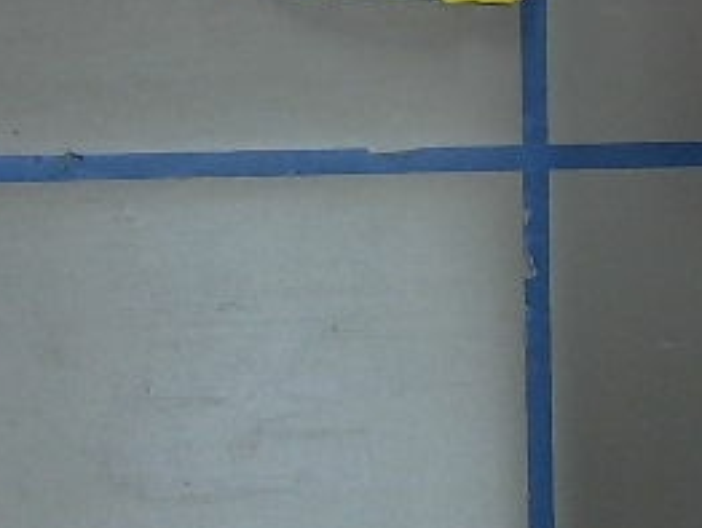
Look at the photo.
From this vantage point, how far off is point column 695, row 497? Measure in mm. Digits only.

480

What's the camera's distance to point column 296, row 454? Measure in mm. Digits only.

498

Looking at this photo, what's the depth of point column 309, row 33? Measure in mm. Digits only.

476

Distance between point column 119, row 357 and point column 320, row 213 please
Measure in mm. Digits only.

96

